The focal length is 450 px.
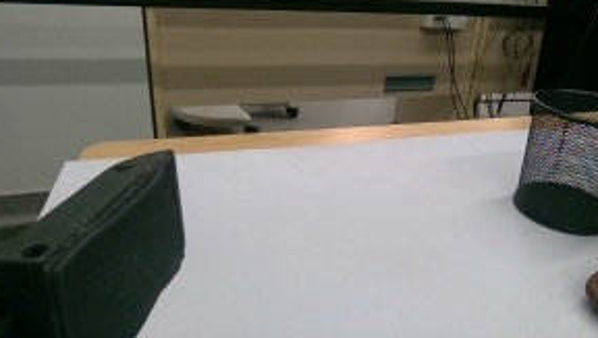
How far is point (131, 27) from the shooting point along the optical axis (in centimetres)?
132.7

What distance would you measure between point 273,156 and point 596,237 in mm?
300

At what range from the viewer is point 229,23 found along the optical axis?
4.650 feet

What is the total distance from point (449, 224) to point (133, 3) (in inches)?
37.65

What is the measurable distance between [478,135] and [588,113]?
0.182 metres

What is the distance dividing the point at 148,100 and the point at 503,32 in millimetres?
1309

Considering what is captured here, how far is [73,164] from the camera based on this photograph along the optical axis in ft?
1.407

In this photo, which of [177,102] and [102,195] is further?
[177,102]

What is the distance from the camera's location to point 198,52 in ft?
4.730

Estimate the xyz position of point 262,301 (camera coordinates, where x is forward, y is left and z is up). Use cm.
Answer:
(27.5, 2.0, -7.8)

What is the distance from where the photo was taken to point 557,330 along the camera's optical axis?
25.5 centimetres

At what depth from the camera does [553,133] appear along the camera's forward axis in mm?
328

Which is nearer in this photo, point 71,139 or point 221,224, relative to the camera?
point 221,224

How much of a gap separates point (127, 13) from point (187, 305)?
4.056 feet

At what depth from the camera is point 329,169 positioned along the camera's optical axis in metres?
0.443

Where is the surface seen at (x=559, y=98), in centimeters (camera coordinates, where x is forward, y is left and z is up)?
(37.0, -22.9, 6.1)

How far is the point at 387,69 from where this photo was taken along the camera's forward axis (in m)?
1.616

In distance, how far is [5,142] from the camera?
138.2 centimetres

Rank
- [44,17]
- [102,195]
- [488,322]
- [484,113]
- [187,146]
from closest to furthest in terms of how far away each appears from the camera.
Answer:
[102,195] < [488,322] < [187,146] < [44,17] < [484,113]

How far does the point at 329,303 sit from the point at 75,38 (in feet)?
4.244

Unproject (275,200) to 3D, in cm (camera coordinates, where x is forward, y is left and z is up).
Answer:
(38.4, 1.9, -2.6)

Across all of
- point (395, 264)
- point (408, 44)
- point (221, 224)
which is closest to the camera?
point (395, 264)

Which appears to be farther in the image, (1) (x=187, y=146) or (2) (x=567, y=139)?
(1) (x=187, y=146)
